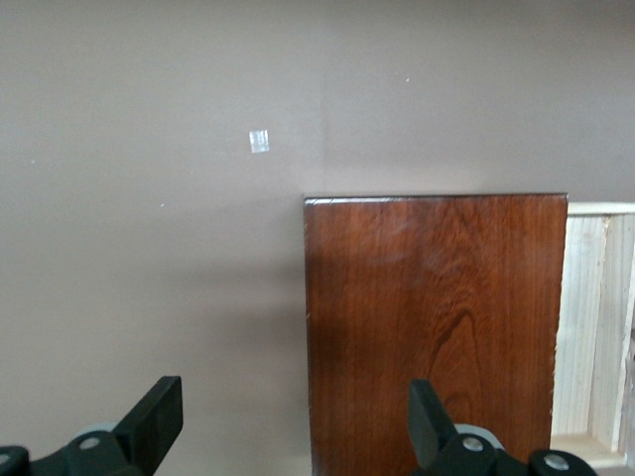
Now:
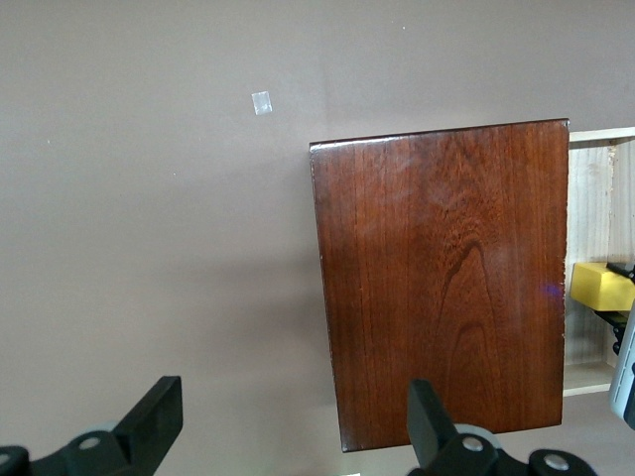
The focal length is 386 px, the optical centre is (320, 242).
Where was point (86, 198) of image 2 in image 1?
[67, 223]
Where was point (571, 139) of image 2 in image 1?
[569, 212]
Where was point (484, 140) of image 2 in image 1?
[483, 208]
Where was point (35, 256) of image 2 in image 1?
[4, 278]
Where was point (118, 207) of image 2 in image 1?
[100, 235]
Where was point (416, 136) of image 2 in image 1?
[414, 199]
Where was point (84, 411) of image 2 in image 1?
[39, 448]
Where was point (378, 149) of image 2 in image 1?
[375, 209]
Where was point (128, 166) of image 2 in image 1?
[115, 193]
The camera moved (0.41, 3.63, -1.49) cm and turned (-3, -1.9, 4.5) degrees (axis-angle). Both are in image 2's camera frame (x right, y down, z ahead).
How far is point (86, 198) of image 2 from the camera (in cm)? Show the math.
In image 1: (67, 223)
Lens distortion: small
Without the rotation = (67, 223) rotated by (3, 1.9, -4.5) degrees = (83, 222)
Disparity in y = 222 − 198 = 24 px
Pixels from centre = 222 − 242 = -20 px
Depth = (focal length × move down − pixels from centre × move ahead) / disparity = (386 × 3.63 − (-20) × (-1.49)) / 24 = (1401.18 − 29.8) / 24 = 1371.38 / 24 = 57.1 cm
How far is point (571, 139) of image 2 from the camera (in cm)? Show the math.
In image 1: (569, 212)
Lens distortion: small
Without the rotation = (569, 212) rotated by (3, 1.9, -4.5) degrees = (585, 170)
Disparity in y = 170 − 139 = 31 px
Pixels from centre = 170 − 242 = -72 px
Depth = (focal length × move down − pixels from centre × move ahead) / disparity = (386 × 3.63 − (-72) × (-1.49)) / 31 = (1401.18 − 107.28) / 31 = 1293.9 / 31 = 41.7 cm
